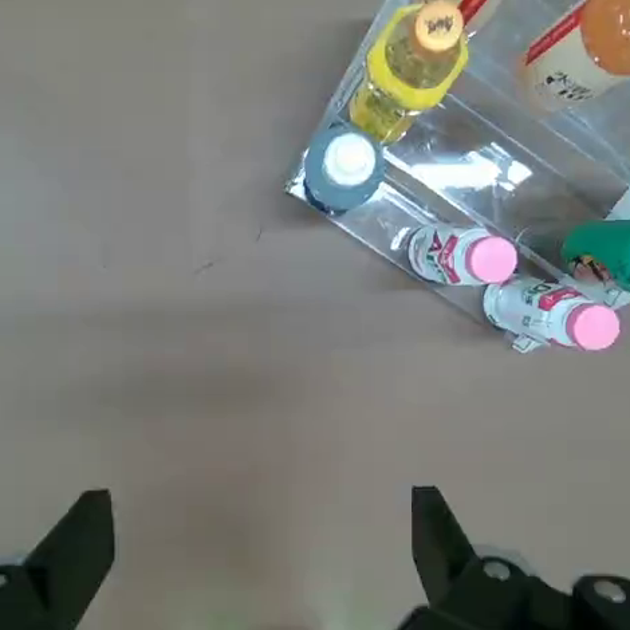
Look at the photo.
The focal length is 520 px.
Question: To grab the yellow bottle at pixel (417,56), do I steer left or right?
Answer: right

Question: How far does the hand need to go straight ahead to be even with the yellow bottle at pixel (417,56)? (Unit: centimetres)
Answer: around 18.9 cm

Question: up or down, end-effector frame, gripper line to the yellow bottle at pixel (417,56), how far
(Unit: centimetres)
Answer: 19.2 cm up

